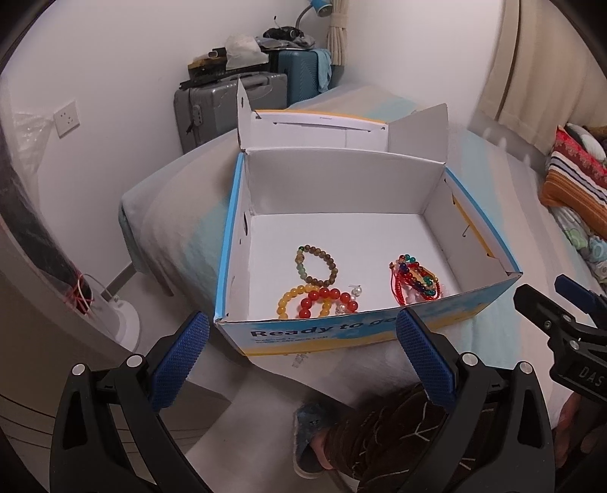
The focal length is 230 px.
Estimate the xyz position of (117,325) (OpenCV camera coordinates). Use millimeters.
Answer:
(-726, 299, 673)

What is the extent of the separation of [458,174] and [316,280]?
63.9cm

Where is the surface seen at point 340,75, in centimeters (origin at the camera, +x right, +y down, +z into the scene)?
(23.9, -108.3, 114.7)

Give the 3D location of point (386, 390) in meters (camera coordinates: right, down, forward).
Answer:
(0.114, 0.191, 0.259)

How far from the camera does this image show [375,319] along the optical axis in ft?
0.577

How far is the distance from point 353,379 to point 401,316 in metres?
0.206

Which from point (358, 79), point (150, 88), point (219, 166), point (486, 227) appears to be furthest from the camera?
point (358, 79)

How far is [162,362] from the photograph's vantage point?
6.6cm

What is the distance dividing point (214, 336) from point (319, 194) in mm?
648

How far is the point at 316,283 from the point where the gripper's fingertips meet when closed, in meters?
0.173

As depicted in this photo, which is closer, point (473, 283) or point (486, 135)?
point (473, 283)

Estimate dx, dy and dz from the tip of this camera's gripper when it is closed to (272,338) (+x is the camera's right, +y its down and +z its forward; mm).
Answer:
(-25, 40, 55)

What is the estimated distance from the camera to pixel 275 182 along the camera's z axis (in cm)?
33.4

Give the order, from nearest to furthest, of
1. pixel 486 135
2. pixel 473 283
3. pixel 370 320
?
pixel 370 320, pixel 473 283, pixel 486 135

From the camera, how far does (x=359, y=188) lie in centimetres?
35.9

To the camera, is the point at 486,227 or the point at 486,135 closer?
the point at 486,227

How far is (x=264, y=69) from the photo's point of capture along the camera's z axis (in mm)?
829

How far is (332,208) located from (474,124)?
1250 millimetres

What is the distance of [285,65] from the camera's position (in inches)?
32.39

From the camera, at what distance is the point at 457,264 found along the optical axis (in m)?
0.320

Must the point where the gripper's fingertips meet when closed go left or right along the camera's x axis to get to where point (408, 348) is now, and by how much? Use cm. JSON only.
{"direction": "right", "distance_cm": 4.9}

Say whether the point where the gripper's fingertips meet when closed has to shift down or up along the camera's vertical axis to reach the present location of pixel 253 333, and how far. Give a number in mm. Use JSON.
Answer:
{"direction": "down", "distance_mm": 32}

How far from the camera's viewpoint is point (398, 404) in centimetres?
21.3

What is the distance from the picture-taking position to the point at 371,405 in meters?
0.268

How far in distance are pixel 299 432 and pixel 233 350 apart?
0.356 m

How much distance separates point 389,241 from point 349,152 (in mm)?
156

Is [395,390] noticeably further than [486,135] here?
No
